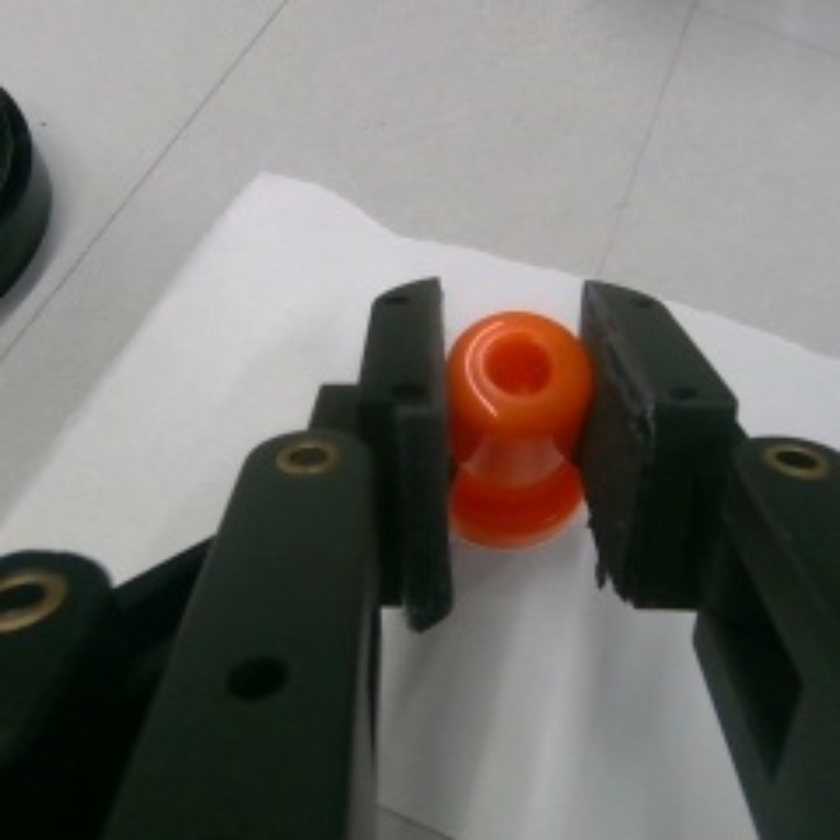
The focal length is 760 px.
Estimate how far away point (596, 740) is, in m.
0.11
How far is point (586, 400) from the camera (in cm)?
9.8
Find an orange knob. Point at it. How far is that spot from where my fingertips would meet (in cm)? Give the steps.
Where the fingertips would meet: at (492, 387), depth ≈ 10.8 cm
Orange knob: at (516, 358), depth ≈ 10.0 cm
Forward = object depth − fingertip depth = 10.0 − 10.8 = -0.8 cm
Right of the fingertips ≈ 0.3 cm
Down from the fingertips ≈ -0.3 cm
Total distance = √(forward² + right² + down²) = √((-0.8)² + 0.3² + (-0.3)²) = 0.9 cm
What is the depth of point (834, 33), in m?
0.20
